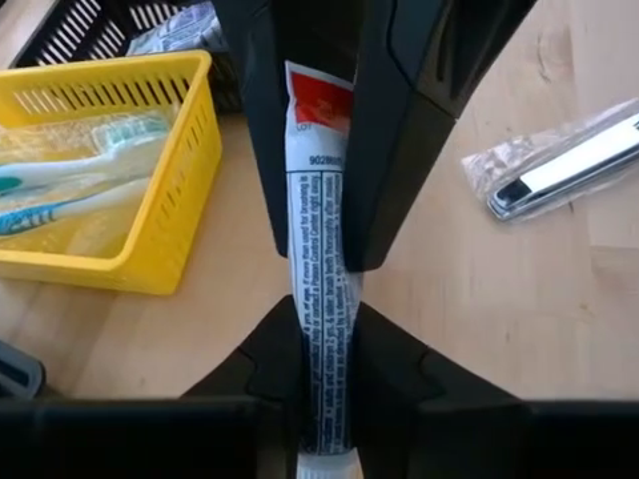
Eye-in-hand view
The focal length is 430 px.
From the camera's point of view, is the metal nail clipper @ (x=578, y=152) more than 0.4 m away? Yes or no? No
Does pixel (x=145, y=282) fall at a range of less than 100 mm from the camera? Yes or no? No
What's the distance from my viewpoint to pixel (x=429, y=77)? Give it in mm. About 72 mm
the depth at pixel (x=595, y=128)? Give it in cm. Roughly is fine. About 20 cm
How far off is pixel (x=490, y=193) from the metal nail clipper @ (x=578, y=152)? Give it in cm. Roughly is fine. About 4 cm
